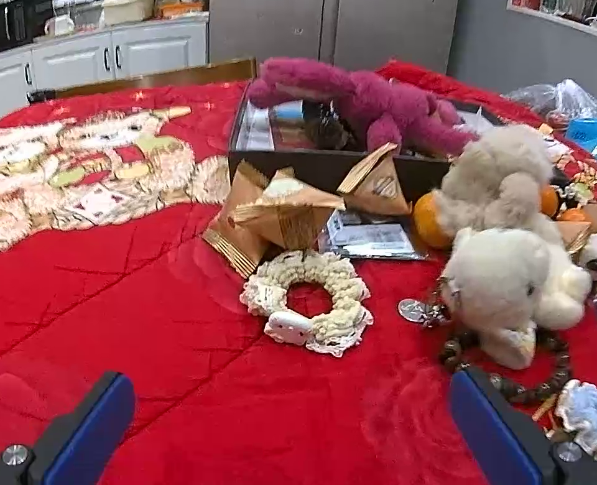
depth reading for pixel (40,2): 1.297 metres
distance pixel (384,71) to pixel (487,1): 0.860 metres
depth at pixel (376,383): 0.164 metres
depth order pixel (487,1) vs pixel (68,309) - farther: Pixel (487,1)
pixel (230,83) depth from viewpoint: 0.529 metres
